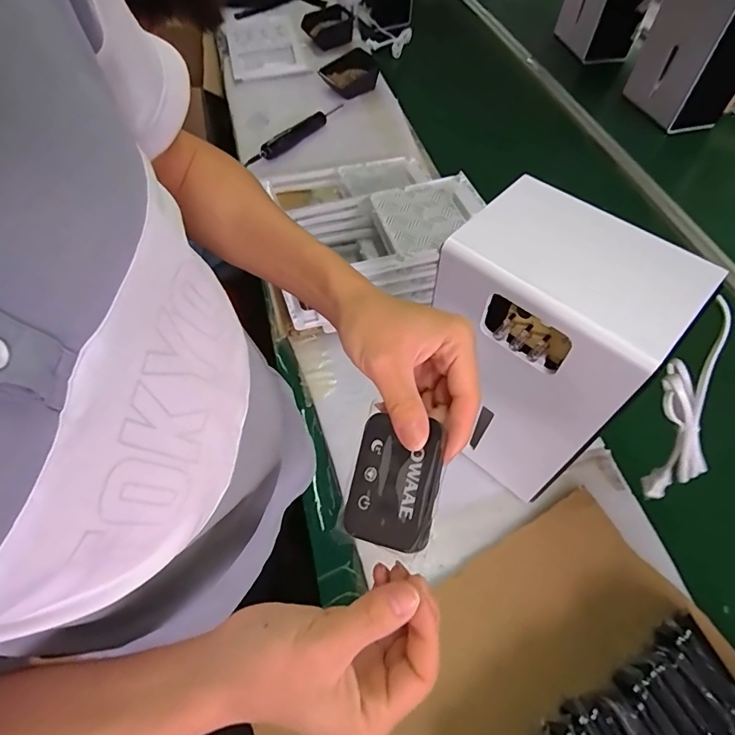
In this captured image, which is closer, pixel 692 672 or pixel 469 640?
pixel 692 672

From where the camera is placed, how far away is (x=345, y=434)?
2.336 feet

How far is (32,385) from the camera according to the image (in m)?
0.172

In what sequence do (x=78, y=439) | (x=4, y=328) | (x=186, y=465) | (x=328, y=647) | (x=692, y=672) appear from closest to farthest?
(x=4, y=328), (x=78, y=439), (x=328, y=647), (x=186, y=465), (x=692, y=672)

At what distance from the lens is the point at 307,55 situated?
1.391 m

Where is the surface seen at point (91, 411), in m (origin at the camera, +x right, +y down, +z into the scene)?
(-0.122, 0.020, 0.201)

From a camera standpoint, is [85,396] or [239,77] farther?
[239,77]

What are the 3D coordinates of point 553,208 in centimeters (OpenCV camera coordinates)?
(18.1, -15.4, 45.1)

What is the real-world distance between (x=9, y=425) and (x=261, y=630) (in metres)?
0.163

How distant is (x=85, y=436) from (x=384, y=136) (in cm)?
113.7

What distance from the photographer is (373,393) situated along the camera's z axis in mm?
742

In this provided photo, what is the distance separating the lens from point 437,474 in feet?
0.935

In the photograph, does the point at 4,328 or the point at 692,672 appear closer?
the point at 4,328

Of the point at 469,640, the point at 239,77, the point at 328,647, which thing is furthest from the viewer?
the point at 239,77

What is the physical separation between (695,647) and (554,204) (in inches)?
19.23

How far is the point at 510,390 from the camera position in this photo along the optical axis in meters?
0.499

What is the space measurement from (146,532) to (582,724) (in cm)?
47.1

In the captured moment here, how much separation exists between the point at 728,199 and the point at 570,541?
3.672 ft

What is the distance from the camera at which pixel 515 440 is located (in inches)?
21.99

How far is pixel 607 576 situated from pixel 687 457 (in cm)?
19.7

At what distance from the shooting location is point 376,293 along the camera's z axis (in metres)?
0.324

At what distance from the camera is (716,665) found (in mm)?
484

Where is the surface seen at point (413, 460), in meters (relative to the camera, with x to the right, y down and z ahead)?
(0.029, 0.059, 0.291)
